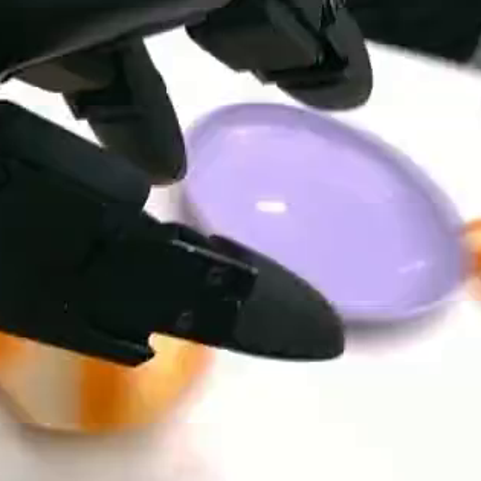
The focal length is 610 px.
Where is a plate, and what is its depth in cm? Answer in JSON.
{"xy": [368, 260], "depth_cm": 39.0}
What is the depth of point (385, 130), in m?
0.552
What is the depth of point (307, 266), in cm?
36.6
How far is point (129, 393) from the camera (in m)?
0.237
